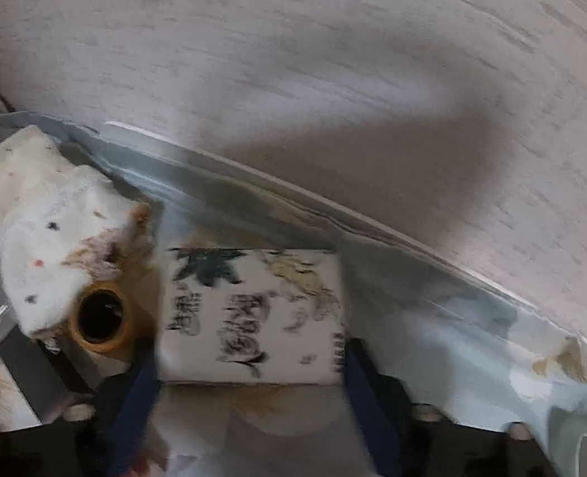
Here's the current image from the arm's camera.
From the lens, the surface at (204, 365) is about 96mm away.
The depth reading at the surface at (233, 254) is 111mm.
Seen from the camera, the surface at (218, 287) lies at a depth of 106mm.
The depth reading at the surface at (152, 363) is 96mm.
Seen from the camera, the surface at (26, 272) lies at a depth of 94mm.
